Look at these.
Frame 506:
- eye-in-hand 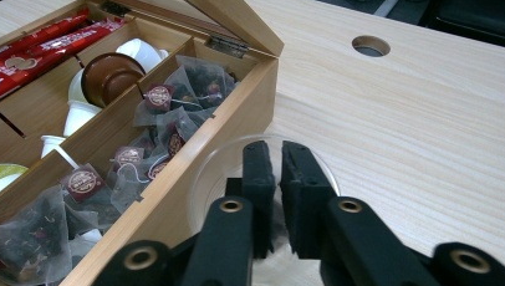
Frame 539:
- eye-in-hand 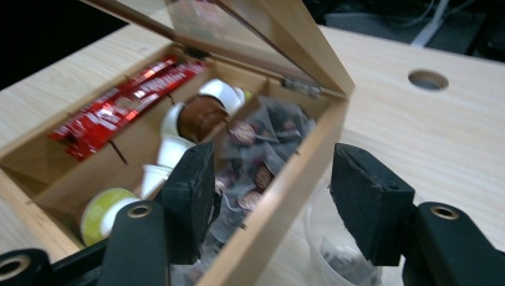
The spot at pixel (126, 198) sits 0.216 m from the camera.
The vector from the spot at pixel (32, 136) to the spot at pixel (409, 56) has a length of 0.490 m.
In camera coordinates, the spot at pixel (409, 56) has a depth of 0.416 m.
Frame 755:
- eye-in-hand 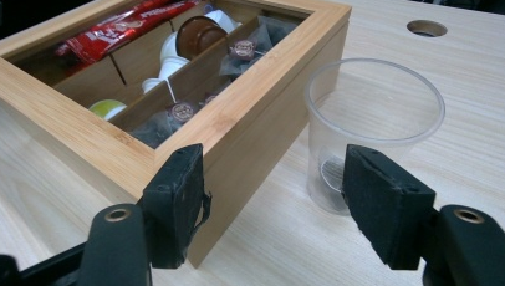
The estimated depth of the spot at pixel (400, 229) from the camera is 0.069 m.
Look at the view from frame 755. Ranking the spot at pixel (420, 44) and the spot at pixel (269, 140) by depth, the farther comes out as the spot at pixel (420, 44).
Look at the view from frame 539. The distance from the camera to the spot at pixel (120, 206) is 0.201 m.
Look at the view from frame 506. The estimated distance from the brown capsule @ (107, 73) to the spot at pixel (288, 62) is 0.214 m.
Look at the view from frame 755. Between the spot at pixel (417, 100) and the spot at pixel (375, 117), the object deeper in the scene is the spot at pixel (375, 117).
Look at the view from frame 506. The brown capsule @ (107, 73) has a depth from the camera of 0.202 m.
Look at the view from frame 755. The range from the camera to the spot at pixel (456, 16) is 0.393 m.
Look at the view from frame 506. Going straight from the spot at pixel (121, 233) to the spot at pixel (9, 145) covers 0.145 m.
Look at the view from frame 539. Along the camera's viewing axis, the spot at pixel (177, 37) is 0.313 m out.
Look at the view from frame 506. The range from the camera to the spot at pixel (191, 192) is 0.177 m.
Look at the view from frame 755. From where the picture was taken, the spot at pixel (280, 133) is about 0.213 m away.
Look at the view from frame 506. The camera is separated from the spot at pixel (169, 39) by 0.253 m.
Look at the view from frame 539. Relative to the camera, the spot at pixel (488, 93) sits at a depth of 0.347 m.
